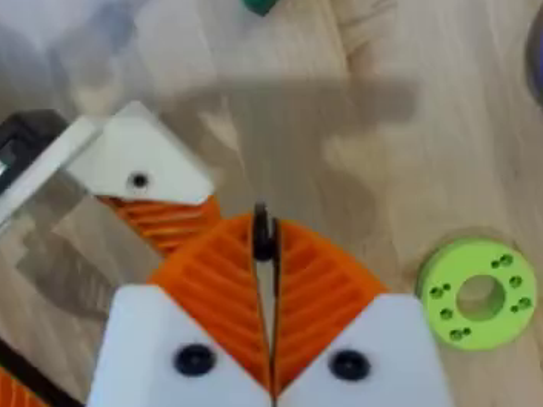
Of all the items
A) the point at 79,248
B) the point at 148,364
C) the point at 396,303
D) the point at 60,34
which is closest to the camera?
the point at 148,364

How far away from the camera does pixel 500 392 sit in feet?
1.525

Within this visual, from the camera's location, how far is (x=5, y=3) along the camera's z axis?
1.277 ft

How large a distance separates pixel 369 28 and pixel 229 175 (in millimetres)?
146

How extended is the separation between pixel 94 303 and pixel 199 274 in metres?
0.295

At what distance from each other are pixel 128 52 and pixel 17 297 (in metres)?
0.205

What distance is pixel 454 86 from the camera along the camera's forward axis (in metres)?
0.415

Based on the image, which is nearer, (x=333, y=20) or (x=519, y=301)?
(x=333, y=20)

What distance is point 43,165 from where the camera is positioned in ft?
0.727

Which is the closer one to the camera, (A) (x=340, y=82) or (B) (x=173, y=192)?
(B) (x=173, y=192)

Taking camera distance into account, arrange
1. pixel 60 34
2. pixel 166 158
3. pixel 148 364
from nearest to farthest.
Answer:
pixel 148 364 < pixel 166 158 < pixel 60 34

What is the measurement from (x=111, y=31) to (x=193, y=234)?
211 millimetres

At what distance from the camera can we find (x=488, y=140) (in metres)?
0.423

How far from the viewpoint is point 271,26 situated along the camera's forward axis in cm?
40.1

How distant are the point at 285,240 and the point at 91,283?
0.962ft

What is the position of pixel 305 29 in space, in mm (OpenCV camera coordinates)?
(24, -123, 403)

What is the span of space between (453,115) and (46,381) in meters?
0.323

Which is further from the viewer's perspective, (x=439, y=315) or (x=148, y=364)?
(x=439, y=315)

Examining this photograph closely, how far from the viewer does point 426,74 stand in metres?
0.412

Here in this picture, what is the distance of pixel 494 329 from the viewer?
1.412 ft

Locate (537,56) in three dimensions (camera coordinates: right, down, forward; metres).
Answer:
(0.182, -0.101, 0.390)

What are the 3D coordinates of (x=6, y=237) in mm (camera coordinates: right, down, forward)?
(-199, 26, 420)

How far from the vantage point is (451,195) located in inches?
16.95
